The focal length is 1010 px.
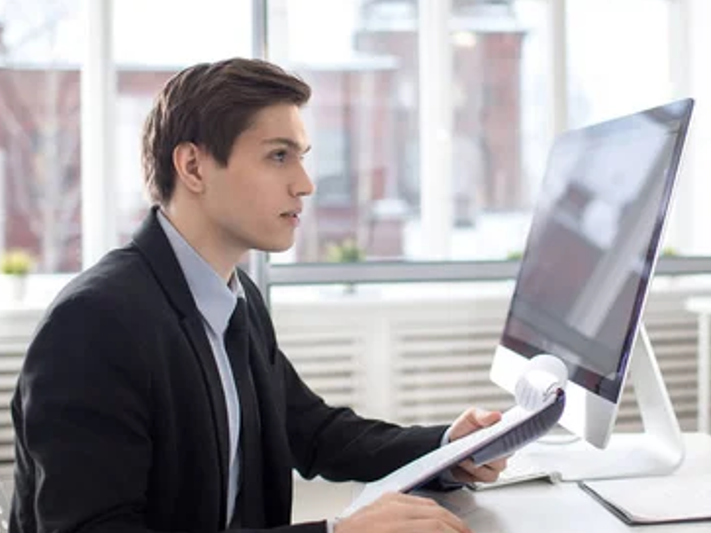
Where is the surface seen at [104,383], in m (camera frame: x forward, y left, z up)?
(1.05, 0.26, -0.12)

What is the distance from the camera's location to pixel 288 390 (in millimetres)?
1576

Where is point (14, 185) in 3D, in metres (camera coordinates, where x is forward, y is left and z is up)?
(4.58, 1.51, 0.36)

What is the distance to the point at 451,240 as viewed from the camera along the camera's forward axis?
4437 mm

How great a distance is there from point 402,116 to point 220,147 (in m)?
3.41

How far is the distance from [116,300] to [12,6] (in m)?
3.71

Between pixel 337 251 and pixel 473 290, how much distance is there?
1203 millimetres

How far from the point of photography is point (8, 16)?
4.44m

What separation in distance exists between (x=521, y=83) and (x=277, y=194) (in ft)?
11.3

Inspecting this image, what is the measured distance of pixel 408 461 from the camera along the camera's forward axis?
55.2 inches

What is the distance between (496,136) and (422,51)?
0.59 m

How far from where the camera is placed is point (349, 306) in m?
2.96

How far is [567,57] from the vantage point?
4.26 metres

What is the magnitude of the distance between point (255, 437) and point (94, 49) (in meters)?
3.41

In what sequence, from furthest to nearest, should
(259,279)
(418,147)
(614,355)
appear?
1. (418,147)
2. (259,279)
3. (614,355)

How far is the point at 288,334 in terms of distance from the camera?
2.85 metres

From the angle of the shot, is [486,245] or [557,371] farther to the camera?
[486,245]

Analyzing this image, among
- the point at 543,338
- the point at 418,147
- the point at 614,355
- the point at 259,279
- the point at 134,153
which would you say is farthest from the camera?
the point at 134,153

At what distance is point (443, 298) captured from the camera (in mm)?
3025

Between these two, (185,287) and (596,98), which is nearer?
(185,287)

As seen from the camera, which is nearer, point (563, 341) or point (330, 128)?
point (563, 341)

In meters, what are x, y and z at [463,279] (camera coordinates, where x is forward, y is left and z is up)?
(2.64, -0.28, -0.03)

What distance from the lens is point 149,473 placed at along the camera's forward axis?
45.2 inches
